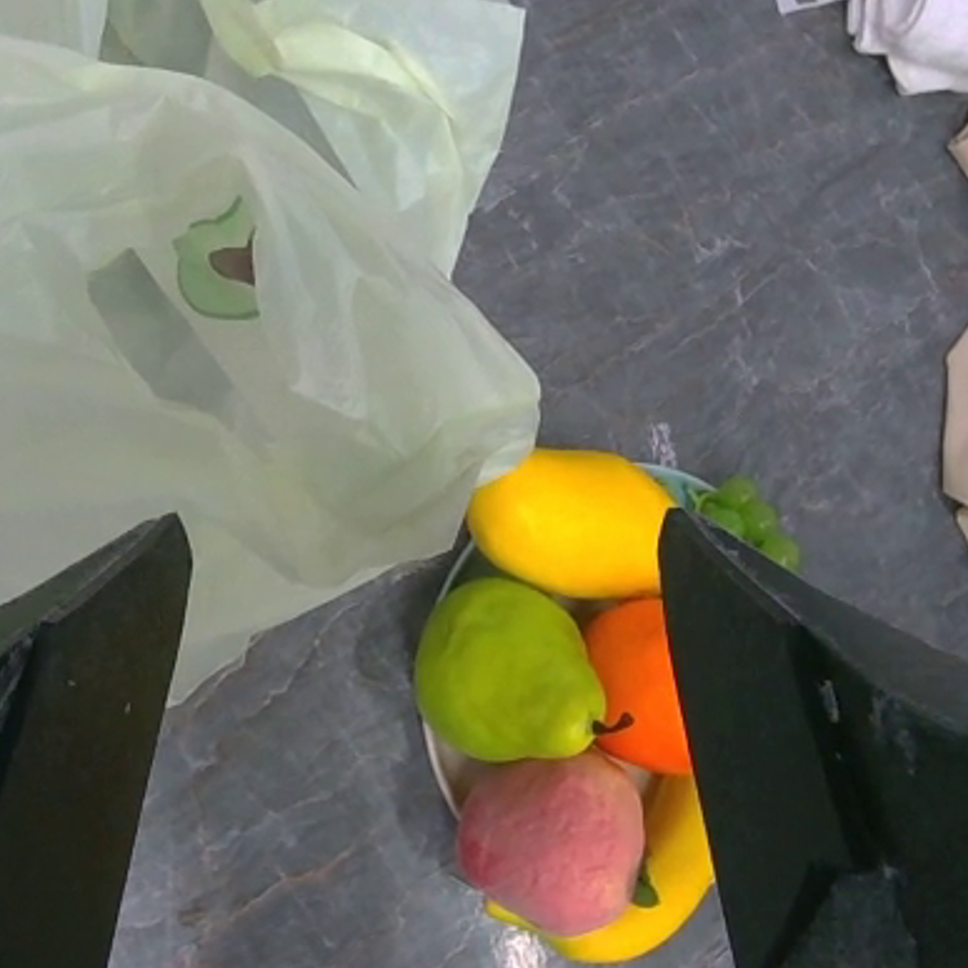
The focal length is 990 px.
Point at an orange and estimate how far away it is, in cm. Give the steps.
Location: (626, 636)
Edges: (617, 605), (647, 770)
Apparent span = sqrt((647 - 617)^2 + (770 - 605)^2) = 168 px
Physical span ≈ 6.8 cm
Depth = focal length * physical span / apparent span = 990 * 6.8 / 168 = 40.1 cm
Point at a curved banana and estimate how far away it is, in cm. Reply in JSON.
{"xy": [676, 834], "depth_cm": 43.2}
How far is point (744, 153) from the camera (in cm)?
54.5
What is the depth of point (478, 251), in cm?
48.7
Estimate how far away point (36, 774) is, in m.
0.093
